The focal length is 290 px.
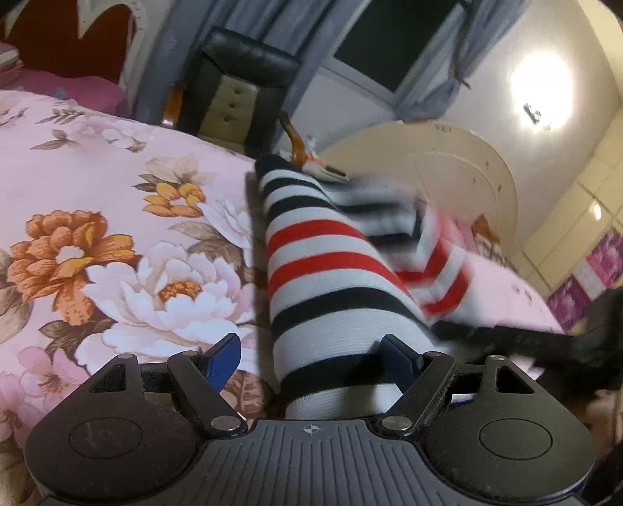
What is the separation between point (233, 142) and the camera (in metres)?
1.138

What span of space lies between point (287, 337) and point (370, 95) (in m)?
1.619

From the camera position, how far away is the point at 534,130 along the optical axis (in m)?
1.481

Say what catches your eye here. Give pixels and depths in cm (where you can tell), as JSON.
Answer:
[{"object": "small knit garment", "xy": [322, 272]}, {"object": "black padded chair", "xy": [233, 90], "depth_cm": 99.8}, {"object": "red heart-shaped panel", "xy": [65, 35]}, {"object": "cream rounded headboard", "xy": [460, 175], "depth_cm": 168.6}, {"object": "pink flowered bed sheet", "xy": [116, 253], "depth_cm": 17.2}]

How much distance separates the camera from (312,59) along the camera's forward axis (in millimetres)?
1077

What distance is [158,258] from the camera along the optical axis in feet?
0.631

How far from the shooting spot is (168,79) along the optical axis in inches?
40.04

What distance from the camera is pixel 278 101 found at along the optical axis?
1.120 metres

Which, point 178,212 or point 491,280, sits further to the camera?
point 491,280

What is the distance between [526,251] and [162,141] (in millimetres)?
2994

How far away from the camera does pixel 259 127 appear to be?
1.153 m

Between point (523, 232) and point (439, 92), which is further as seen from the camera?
point (523, 232)

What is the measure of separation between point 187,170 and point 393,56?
5.134ft

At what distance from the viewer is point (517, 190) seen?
1.835 meters

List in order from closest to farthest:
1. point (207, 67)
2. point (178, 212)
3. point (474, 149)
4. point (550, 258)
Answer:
1. point (178, 212)
2. point (207, 67)
3. point (474, 149)
4. point (550, 258)

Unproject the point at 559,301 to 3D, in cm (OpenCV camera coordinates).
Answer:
(225.1, 27.5, 191.7)

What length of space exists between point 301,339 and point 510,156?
223.5 centimetres

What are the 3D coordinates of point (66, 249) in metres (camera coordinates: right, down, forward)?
(-0.167, -0.015, 0.147)
